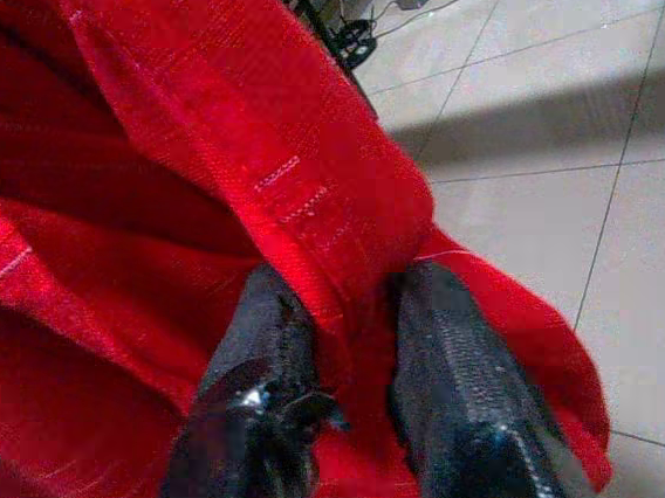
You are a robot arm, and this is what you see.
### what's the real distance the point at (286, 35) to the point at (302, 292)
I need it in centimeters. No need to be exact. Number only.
4

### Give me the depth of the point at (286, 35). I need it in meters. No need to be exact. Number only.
0.07

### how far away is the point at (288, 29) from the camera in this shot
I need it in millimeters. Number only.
72

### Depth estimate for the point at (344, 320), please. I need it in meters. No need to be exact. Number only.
0.08

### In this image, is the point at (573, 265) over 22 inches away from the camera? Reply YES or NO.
YES

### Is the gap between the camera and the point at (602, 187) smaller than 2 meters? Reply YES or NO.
YES

